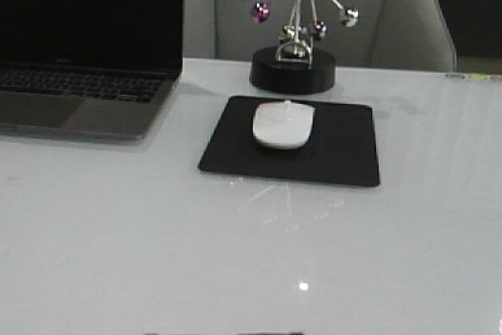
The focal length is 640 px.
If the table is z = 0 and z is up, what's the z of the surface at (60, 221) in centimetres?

0.0 cm.

